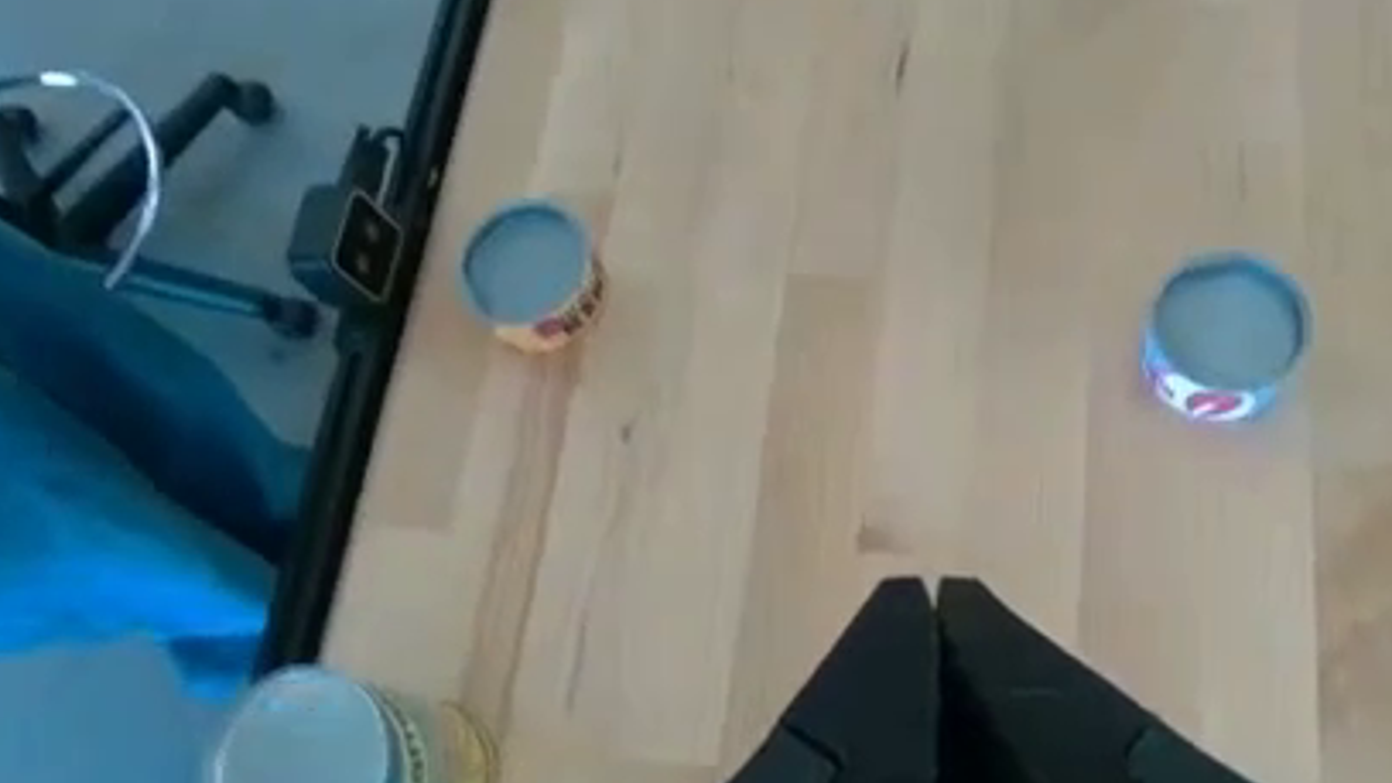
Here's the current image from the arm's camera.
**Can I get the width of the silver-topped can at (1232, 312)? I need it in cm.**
6.2 cm.

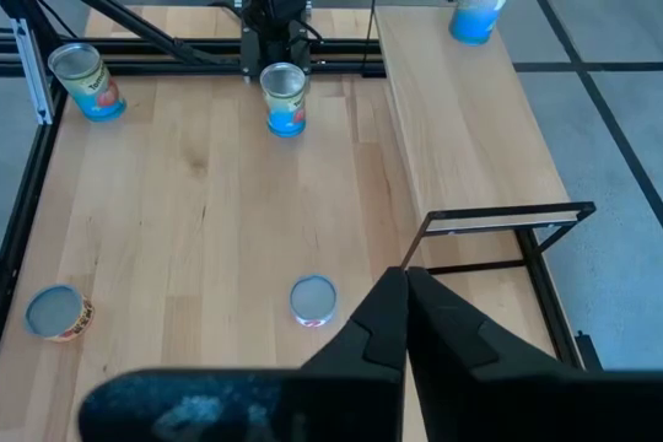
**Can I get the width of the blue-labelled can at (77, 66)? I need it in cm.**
6.4 cm.

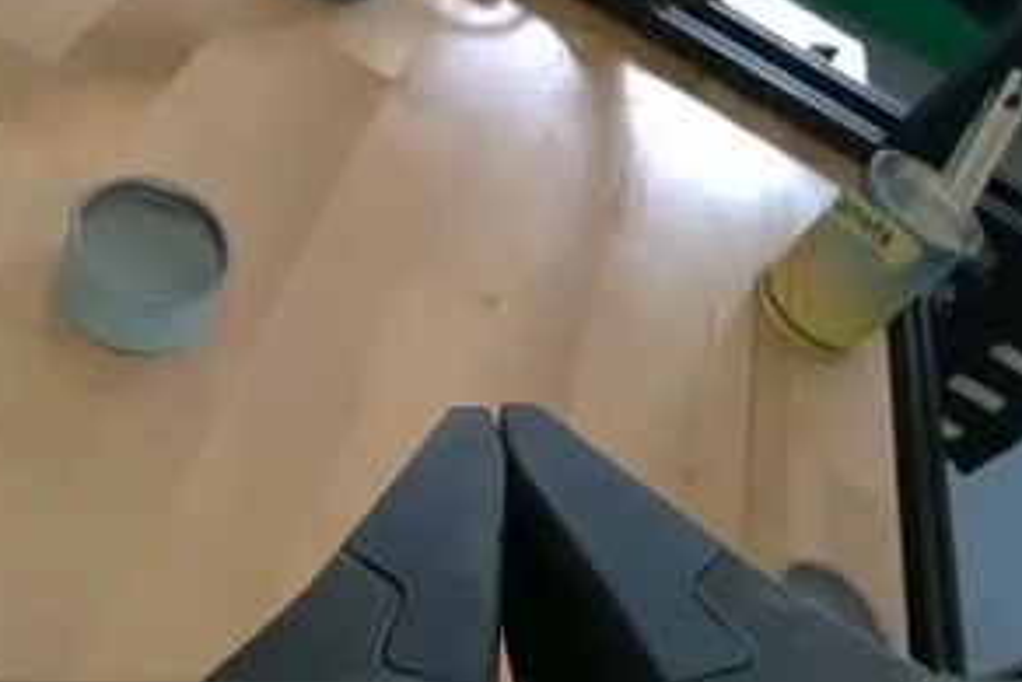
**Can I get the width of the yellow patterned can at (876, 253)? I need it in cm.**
6.1 cm.

